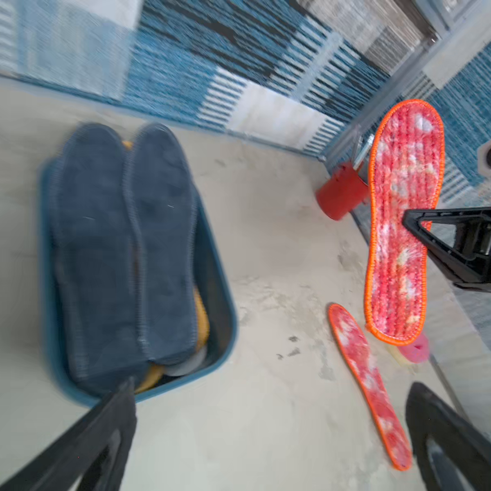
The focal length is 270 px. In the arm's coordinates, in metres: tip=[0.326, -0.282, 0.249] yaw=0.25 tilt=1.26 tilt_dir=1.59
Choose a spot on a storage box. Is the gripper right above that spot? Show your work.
Storage box: at (222, 305)
Spot straight below the gripper: (121, 454)
Gap right in the image ≈ 0.054 m
Gap up in the image ≈ 0.129 m
Image right, in the arm's axes = (cos(yaw), sin(yaw)) = (cos(0.25), sin(0.25)) = (0.969, 0.247)
Image up, in the arm's axes = (-sin(yaw), cos(yaw)) = (-0.247, 0.969)
Move = gap right × image right + gap up × image up = 0.054 × (0.969, 0.247) + 0.129 × (-0.247, 0.969) = (0.020, 0.138) m
Goal = tip + move = (0.326, -0.282) + (0.020, 0.138) = (0.346, -0.144) m
Distance to move = √(0.020² + 0.138²) = 0.139 m
Lined up (within 0.02 m)? 0.139 ≥ 0.02, so no
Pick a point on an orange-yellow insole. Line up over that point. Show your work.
Orange-yellow insole: at (202, 318)
Spot straight below the gripper: (121, 454)
Gap right in the image ≈ 0.041 m
Gap up in the image ≈ 0.119 m
Image right, in the arm's axes = (cos(yaw), sin(yaw)) = (cos(0.25), sin(0.25)) = (0.969, 0.247)
Image up, in the arm's axes = (-sin(yaw), cos(yaw)) = (-0.247, 0.969)
Move = gap right × image right + gap up × image up = 0.041 × (0.969, 0.247) + 0.119 × (-0.247, 0.969) = (0.010, 0.125) m
Goal = tip + move = (0.326, -0.282) + (0.010, 0.125) = (0.336, -0.157) m
Distance to move = √(0.010² + 0.125²) = 0.125 m
Lined up before the move (within 0.02 m)? 0.125 ≥ 0.02, so no
